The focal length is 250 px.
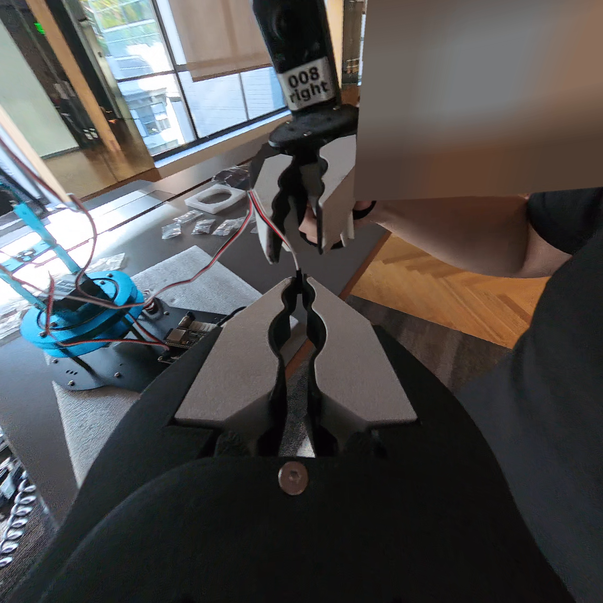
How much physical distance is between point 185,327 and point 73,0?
3.420 metres

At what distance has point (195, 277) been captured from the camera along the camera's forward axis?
402 millimetres

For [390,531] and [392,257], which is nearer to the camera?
[390,531]

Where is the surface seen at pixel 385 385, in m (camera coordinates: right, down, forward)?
(0.024, 0.024, 0.073)

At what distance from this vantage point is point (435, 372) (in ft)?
4.534

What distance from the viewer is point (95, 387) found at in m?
0.305

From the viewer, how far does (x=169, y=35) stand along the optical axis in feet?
10.385

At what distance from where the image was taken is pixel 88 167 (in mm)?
2459

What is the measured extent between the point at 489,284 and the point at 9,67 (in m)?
3.880

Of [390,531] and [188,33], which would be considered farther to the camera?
[188,33]

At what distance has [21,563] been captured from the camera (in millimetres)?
983

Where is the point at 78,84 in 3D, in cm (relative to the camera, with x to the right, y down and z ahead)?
(-194.6, -189.1, 220.9)

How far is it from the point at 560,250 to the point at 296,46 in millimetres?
318

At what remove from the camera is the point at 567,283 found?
178 mm

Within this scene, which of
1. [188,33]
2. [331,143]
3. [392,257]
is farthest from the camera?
[188,33]

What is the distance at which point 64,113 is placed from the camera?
2.210m

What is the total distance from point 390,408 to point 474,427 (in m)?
0.020
